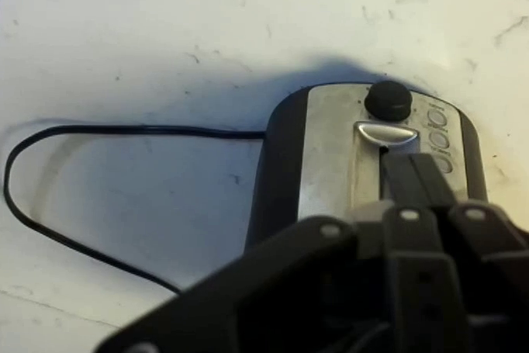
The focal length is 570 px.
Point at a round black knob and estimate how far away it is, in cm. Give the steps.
Location: (388, 99)
Opposite edges: (365, 97), (411, 103)
Size in the image = sqrt((411 - 365)^2 + (103 - 97)^2) = 46 px
True size ≈ 2.8 cm
Distance = focal length * true size / size in the image = 570 * 2.8 / 46 = 34.7 cm
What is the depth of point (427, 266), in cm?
10.1
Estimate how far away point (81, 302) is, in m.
0.63
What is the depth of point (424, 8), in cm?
35.3
